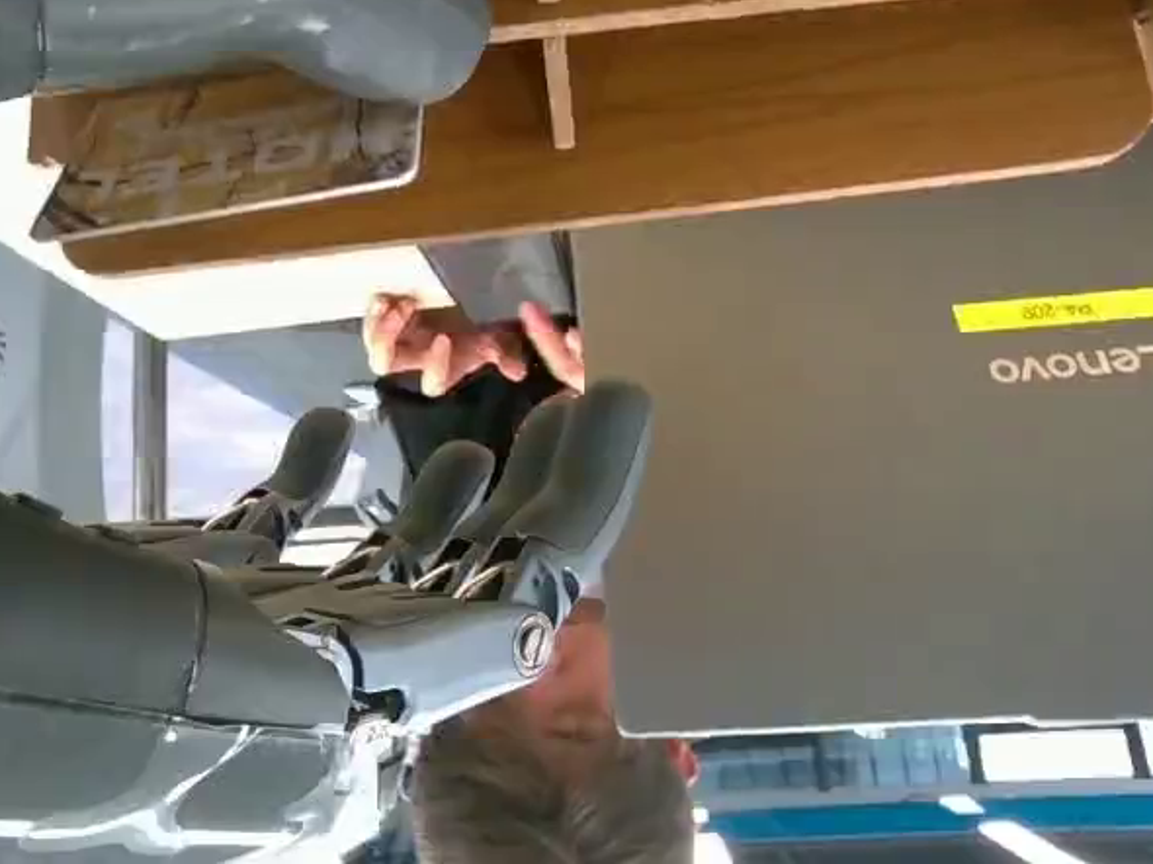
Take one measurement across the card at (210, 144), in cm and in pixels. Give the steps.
Actual span ≈ 5.5 cm
Endpoints: (60, 166), (423, 113)
Span in the image = √((423 − 60)² + (166 − 113)²) = 367 px
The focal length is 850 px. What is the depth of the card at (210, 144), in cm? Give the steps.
Depth = focal length × actual span / span in the image = 850 × 5.5 / 367 = 12.7 cm
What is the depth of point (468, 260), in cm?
48.4
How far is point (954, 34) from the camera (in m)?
0.15
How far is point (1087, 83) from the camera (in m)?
0.14
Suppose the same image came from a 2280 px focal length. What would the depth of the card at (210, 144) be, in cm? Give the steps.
Depth = focal length × actual span / span in the image = 2280 × 5.5 / 367 = 34.2 cm
